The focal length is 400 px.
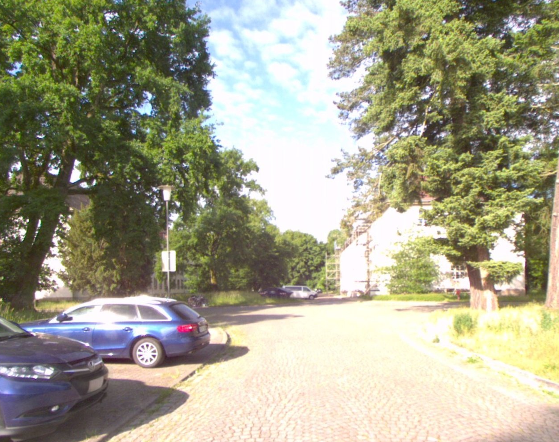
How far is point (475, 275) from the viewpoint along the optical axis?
17.4 metres

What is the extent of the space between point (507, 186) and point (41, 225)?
25.2 meters

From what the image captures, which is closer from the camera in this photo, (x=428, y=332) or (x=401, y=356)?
(x=401, y=356)

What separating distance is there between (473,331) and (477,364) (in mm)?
2703

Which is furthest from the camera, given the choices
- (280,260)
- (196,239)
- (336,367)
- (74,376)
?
(280,260)

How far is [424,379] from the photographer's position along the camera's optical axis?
702 cm

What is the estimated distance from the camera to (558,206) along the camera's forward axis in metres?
14.9

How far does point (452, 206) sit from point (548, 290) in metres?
4.93

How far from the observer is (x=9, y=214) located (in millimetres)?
22608

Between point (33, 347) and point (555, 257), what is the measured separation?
54.7 ft

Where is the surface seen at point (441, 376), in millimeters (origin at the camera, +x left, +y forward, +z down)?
(-3145, 7204, 2962)

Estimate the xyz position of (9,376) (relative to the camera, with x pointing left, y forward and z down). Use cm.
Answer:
(263, 392, 153)

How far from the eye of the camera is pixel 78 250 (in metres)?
44.2

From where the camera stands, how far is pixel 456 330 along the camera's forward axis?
10818 mm

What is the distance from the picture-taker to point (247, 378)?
746 centimetres

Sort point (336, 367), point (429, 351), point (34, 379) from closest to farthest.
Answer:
point (34, 379)
point (336, 367)
point (429, 351)

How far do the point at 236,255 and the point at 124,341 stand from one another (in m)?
50.0

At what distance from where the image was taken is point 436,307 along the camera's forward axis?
99.7 ft

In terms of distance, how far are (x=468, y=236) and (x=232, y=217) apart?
152ft

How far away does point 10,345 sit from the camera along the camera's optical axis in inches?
201

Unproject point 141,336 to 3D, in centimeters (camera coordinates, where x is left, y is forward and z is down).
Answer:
(280, 821, 239)

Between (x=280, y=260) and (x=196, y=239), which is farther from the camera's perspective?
(x=280, y=260)

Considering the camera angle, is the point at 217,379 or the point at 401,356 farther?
the point at 401,356
